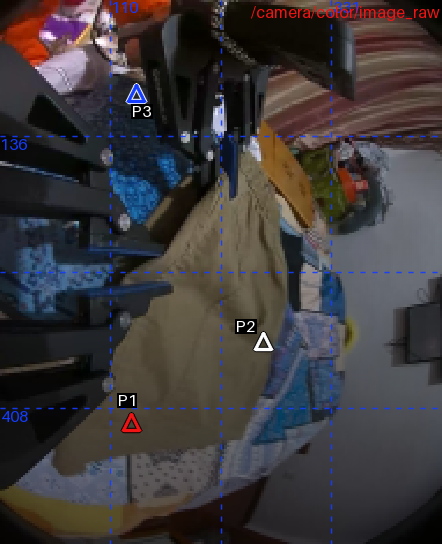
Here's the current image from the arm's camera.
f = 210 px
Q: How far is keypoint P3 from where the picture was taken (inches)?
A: 5 inches
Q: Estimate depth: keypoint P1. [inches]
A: 5 inches
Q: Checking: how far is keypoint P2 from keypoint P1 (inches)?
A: 6 inches
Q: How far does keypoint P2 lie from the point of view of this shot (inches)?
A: 9 inches
